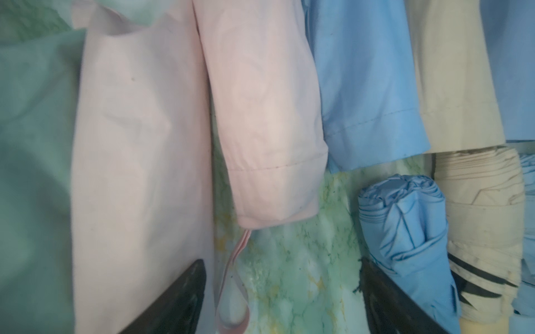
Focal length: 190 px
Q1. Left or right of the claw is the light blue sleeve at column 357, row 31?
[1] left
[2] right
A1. 2

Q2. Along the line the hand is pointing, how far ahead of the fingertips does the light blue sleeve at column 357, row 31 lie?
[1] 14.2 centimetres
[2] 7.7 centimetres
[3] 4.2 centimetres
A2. 2

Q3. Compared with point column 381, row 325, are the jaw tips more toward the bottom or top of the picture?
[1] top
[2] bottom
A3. 1

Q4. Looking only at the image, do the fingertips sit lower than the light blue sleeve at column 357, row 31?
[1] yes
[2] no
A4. 1

